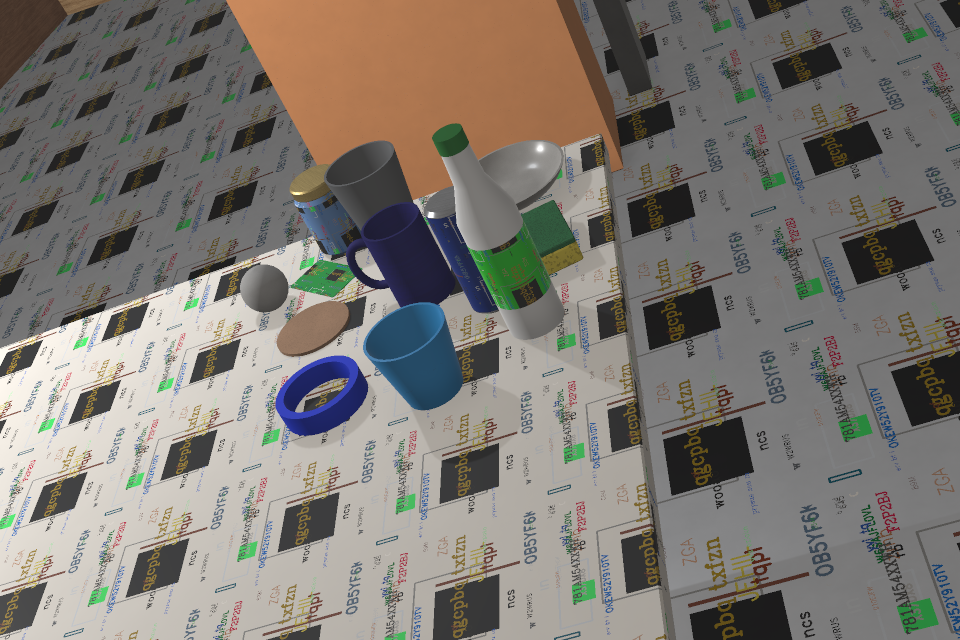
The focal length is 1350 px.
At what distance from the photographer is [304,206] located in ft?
5.251

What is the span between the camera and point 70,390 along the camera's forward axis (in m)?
1.647

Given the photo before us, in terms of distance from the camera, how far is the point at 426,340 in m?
1.350

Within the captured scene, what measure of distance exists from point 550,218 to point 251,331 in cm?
38.9

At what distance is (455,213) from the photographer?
52.57 inches

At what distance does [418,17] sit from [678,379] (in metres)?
0.898

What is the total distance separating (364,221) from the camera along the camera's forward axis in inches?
61.57

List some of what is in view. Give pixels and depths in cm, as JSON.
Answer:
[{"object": "card", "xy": [325, 278], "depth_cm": 160.9}, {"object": "jar", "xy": [323, 212], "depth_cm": 159.9}]

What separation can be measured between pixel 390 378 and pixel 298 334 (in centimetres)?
26.0

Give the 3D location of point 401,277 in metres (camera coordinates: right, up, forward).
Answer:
(-0.084, 0.046, 1.442)

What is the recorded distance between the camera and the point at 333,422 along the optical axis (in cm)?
135.9

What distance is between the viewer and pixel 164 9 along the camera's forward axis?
4.994 meters

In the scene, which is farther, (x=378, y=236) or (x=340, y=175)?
(x=340, y=175)

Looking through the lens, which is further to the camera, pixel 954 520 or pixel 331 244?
pixel 954 520

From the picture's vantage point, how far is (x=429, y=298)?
1.459 meters

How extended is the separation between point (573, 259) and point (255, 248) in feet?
6.086

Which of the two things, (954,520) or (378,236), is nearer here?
(378,236)

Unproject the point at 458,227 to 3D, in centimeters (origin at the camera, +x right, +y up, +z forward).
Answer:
(-2.1, 8.9, 129.0)
